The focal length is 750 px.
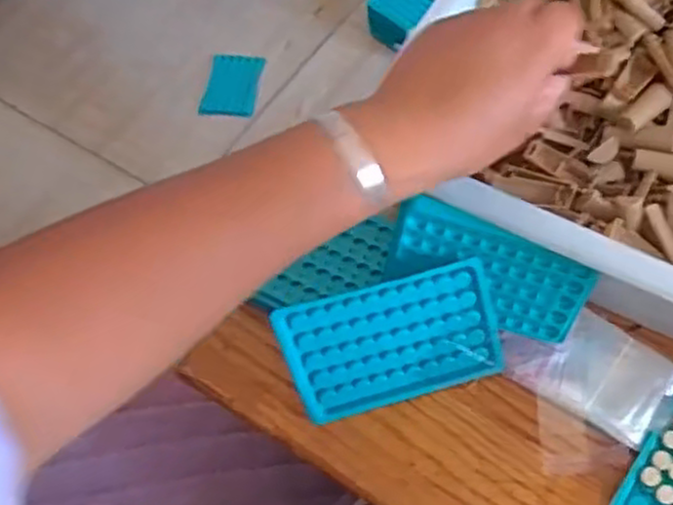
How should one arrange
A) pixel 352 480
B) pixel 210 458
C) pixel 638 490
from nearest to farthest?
pixel 638 490
pixel 352 480
pixel 210 458

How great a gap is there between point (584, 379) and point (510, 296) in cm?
7.9

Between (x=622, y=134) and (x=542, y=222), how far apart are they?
4.39 inches

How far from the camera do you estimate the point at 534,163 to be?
47.6 cm

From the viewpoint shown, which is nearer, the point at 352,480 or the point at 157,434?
the point at 352,480

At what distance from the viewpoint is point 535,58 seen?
0.357m

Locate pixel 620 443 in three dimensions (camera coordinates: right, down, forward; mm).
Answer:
(183, 122, 461)

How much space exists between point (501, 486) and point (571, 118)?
254 mm

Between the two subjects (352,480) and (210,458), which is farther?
(210,458)

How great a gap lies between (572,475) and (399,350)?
0.136 metres

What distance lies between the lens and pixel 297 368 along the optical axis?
1.634ft

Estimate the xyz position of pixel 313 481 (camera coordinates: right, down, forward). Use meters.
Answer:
(-0.012, 0.183, 0.629)

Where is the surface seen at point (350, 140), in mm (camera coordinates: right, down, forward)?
(9, -52, 348)

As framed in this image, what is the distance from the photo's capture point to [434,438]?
50.0 cm

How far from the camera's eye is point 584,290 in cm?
45.4

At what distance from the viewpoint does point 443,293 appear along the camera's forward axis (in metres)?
0.474

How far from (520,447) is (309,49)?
1.041 m

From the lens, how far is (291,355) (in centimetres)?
49.2

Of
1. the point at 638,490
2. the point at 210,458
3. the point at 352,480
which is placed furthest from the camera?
the point at 210,458

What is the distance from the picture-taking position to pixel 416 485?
490mm

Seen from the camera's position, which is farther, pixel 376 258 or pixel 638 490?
pixel 376 258

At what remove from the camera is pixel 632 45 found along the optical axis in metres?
0.507

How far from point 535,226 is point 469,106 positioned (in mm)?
110
